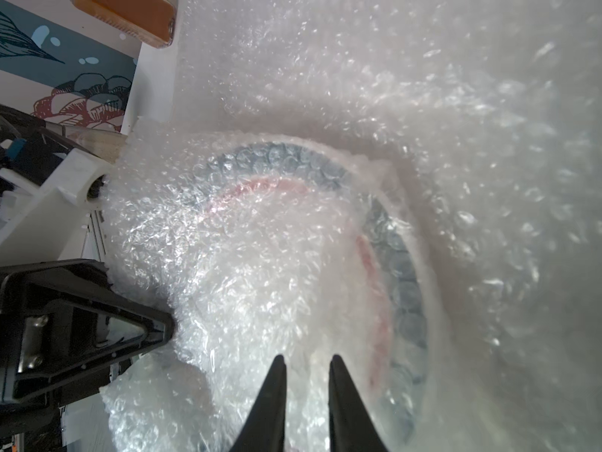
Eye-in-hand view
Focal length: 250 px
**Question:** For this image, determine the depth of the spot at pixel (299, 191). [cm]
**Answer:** 14.2 centimetres

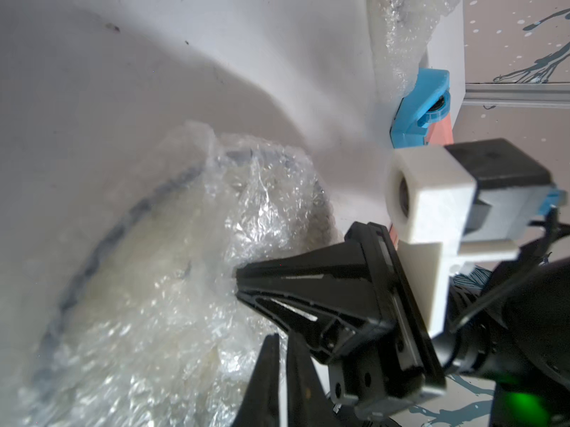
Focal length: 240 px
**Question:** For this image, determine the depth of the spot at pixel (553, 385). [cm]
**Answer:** 14.9 centimetres

